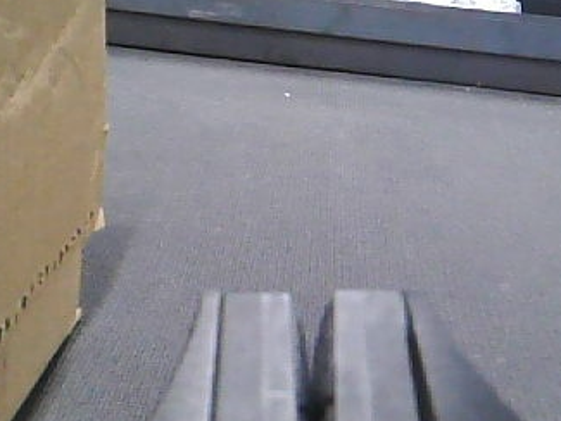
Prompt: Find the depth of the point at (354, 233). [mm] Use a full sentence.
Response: From the lens, the point at (354, 233) is about 564 mm away.

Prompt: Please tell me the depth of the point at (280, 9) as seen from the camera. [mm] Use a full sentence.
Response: The distance between the lens and the point at (280, 9) is 1035 mm.

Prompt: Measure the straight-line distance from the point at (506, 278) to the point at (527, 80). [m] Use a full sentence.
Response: The direct distance between the point at (506, 278) and the point at (527, 80) works out to 0.563 m.

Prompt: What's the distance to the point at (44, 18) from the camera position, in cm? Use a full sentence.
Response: Along the camera's viewing axis, the point at (44, 18) is 30.9 cm out.

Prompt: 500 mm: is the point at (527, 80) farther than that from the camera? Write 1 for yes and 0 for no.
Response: 1

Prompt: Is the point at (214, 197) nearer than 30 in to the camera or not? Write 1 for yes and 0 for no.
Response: 1

